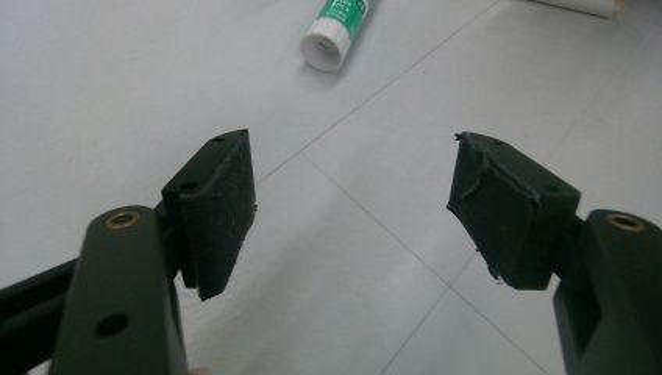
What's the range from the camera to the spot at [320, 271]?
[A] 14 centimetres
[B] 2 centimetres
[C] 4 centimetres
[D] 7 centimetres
[A] 14 centimetres
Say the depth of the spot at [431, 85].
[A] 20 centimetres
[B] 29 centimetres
[A] 20 centimetres
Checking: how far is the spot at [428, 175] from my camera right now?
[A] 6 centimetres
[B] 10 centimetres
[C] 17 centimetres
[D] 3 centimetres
[C] 17 centimetres
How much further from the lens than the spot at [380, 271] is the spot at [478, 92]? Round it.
5 centimetres.
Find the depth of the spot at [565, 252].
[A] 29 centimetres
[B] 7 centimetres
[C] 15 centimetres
[B] 7 centimetres
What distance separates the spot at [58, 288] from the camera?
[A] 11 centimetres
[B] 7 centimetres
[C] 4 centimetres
[B] 7 centimetres
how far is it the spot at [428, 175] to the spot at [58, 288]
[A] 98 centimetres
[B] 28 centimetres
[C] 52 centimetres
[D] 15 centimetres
[D] 15 centimetres
